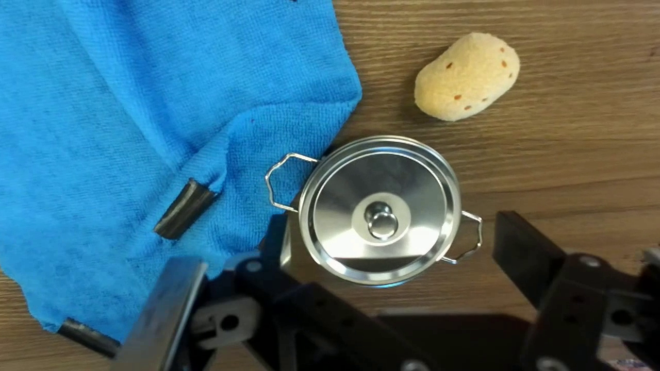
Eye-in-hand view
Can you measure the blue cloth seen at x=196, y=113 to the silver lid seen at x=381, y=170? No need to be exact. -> 0.12 m.
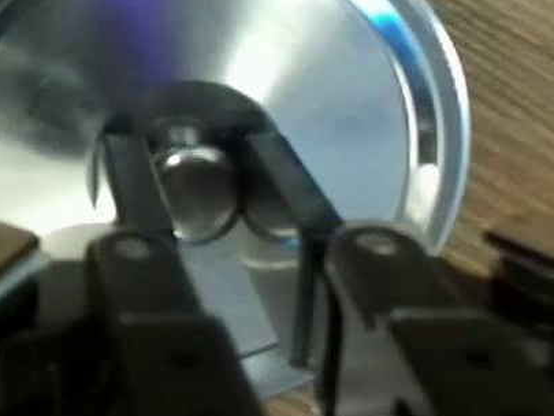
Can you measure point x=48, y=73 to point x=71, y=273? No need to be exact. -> 0.07 m.
